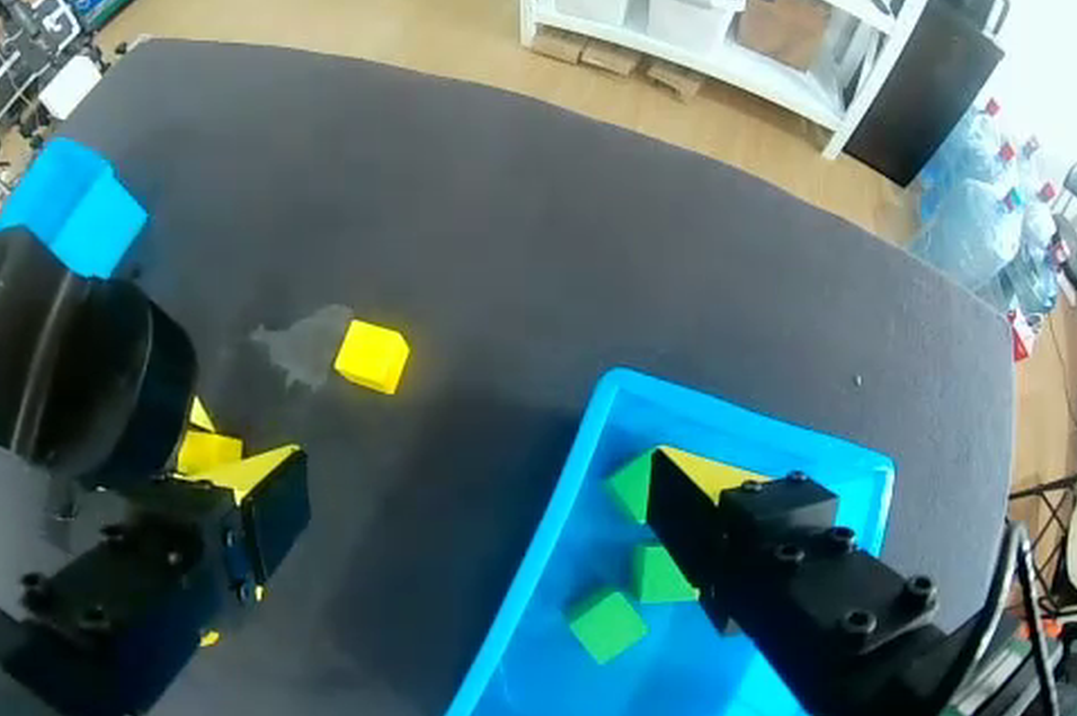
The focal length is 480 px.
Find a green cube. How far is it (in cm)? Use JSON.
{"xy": [607, 624], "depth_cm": 17.9}
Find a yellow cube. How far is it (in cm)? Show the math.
Location: (372, 359)
Endpoints: (340, 345), (402, 366)
Span in pixels = sqrt((402 - 340)^2 + (366 - 345)^2) = 65 px
Actual span ≈ 3.7 cm
Depth = focal length * actual span / span in pixels = 480 * 3.7 / 65 = 27.3 cm
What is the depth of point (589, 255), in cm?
30.5
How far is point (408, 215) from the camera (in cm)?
32.7
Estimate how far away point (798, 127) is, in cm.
126.1
